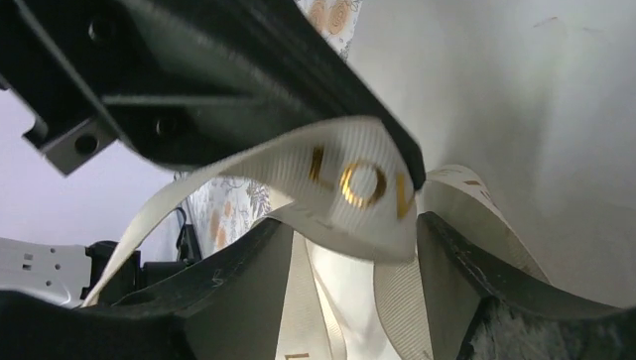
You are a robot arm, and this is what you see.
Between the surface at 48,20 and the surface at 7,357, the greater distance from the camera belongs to the surface at 48,20.
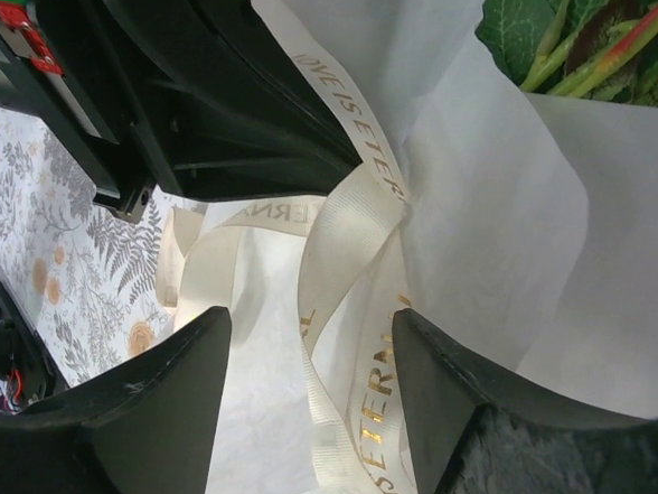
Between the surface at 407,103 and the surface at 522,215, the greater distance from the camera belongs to the surface at 407,103.
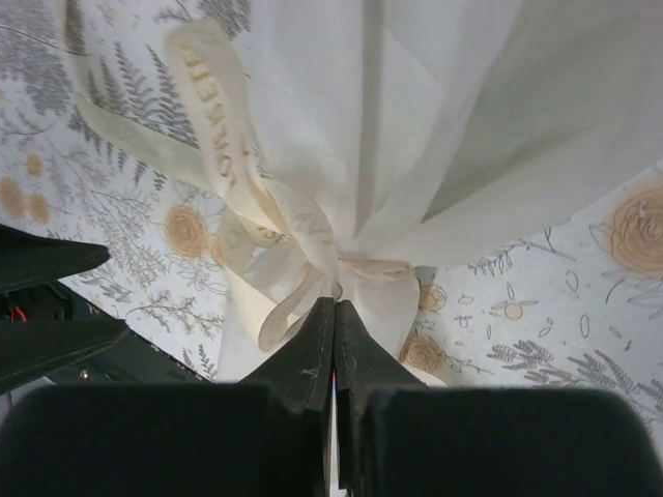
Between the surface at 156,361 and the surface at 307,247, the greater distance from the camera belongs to the surface at 156,361.
